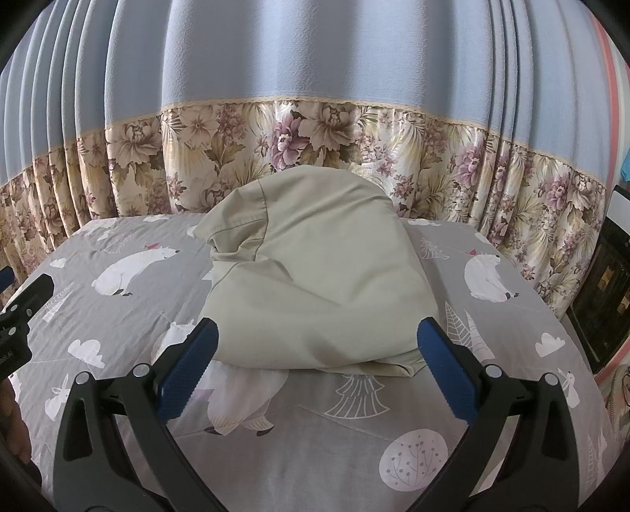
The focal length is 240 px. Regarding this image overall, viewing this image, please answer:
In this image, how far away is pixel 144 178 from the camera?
1.705ft

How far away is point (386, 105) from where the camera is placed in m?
0.456

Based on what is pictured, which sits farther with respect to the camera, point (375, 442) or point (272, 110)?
point (272, 110)

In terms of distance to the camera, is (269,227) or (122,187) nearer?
(269,227)

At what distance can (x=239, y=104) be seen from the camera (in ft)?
1.556

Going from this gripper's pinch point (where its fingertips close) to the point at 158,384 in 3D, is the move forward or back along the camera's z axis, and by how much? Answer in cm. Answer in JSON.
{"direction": "back", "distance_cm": 7.3}

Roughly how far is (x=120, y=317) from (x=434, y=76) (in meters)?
0.760

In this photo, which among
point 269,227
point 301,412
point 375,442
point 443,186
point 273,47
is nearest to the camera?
point 375,442

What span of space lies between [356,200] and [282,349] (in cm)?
19.9

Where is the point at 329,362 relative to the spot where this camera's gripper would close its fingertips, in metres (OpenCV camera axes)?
(0.010, 0.049, 0.045)

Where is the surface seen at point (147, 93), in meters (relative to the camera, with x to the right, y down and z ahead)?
(-0.420, -0.395, 0.398)

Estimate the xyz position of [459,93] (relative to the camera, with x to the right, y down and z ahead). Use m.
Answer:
(0.366, -0.404, 0.437)

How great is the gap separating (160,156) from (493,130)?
865 millimetres

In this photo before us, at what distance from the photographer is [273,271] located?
0.212 m

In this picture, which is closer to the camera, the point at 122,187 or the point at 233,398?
the point at 233,398

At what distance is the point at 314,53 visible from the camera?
387mm

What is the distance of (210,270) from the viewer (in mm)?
326

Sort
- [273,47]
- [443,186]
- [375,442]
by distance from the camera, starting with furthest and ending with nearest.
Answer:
[443,186], [273,47], [375,442]

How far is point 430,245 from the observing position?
0.408 meters

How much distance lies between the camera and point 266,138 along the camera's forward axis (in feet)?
1.706

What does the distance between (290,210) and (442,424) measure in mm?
280

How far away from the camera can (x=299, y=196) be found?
0.294 metres

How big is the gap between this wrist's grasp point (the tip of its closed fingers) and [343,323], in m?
0.054

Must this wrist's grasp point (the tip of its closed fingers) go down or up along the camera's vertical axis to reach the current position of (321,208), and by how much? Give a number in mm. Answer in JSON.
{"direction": "up", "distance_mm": 88}

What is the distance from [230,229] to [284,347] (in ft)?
0.461

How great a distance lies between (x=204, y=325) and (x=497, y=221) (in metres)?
0.768

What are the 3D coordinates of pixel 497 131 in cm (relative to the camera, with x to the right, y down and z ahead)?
(45.6, -30.1, 42.1)
